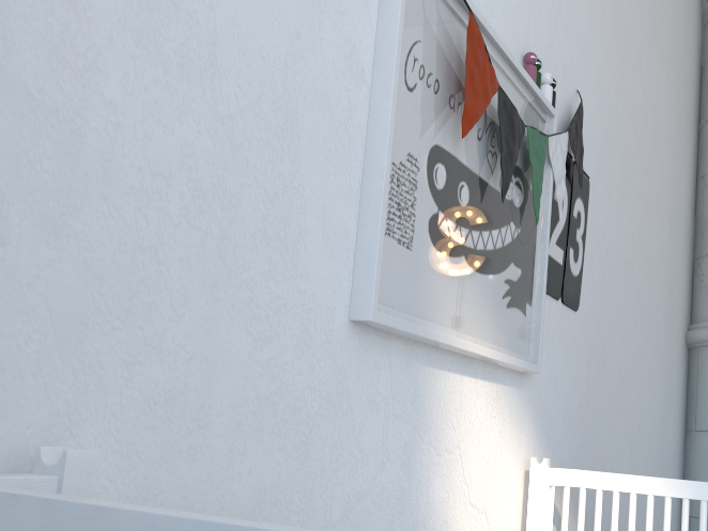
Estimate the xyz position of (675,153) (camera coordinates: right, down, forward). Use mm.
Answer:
(1122, -393, 3257)

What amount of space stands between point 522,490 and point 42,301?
47.4 inches

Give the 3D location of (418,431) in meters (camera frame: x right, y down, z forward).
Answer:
(0.09, 0.22, 1.27)

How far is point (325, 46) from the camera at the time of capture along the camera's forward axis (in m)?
1.03

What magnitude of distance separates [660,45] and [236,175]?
2.40 meters

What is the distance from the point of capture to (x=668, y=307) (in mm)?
3177

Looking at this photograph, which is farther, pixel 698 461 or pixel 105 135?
pixel 698 461

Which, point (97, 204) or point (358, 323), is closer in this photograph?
point (97, 204)

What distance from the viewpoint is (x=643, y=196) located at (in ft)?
8.92

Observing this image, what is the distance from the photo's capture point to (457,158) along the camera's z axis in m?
1.32

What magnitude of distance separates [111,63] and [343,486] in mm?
557

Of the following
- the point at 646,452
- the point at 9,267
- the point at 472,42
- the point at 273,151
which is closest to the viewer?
the point at 9,267

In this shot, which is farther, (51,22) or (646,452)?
(646,452)

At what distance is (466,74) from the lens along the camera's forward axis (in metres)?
1.28

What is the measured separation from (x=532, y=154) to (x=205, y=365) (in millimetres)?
900

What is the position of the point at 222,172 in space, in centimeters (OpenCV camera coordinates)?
(-12, -8, 87)

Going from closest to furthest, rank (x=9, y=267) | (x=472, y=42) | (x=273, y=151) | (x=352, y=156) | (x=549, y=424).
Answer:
(x=9, y=267) → (x=273, y=151) → (x=352, y=156) → (x=472, y=42) → (x=549, y=424)

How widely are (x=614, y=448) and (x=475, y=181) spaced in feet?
4.20

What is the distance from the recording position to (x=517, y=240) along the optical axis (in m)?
1.57

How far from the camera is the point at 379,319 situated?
1.09 meters

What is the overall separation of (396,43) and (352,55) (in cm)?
7

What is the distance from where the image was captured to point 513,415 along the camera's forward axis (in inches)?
64.6

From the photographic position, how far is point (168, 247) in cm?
80
